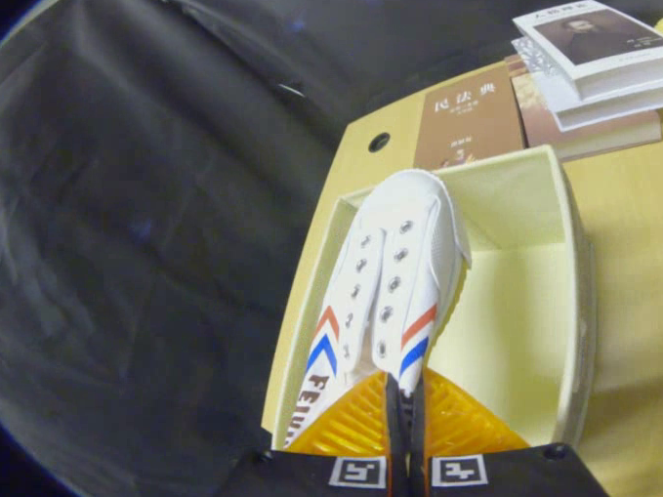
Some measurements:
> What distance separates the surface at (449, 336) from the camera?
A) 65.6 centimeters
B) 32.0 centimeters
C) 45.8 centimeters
B
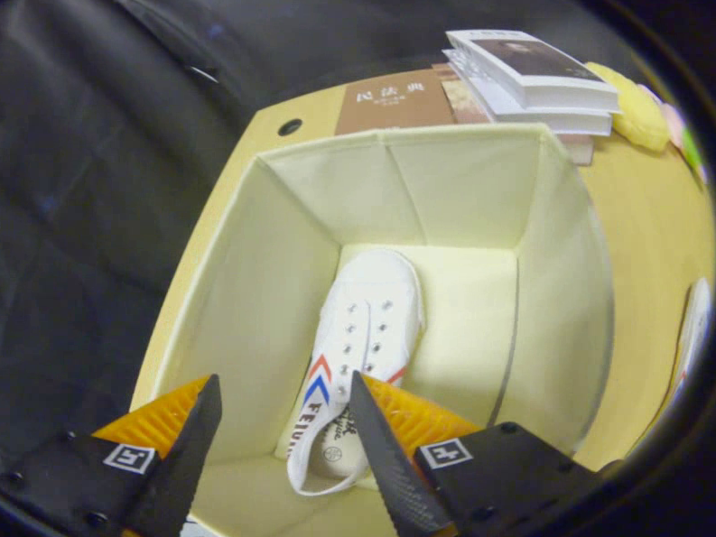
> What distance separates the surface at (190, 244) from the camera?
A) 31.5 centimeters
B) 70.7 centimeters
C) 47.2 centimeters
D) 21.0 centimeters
C
